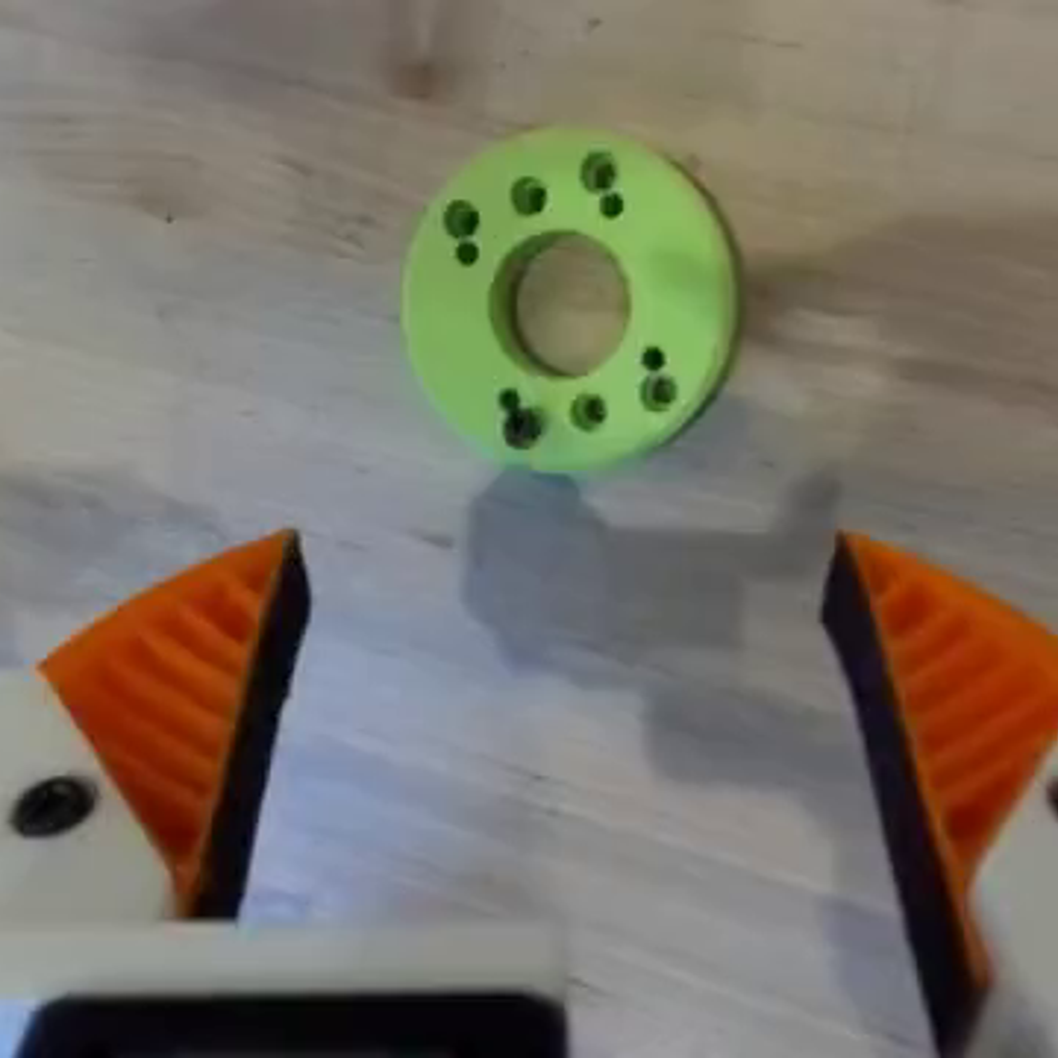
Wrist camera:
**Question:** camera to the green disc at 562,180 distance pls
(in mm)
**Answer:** 273 mm

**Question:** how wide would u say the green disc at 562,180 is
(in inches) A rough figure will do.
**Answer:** 3 in

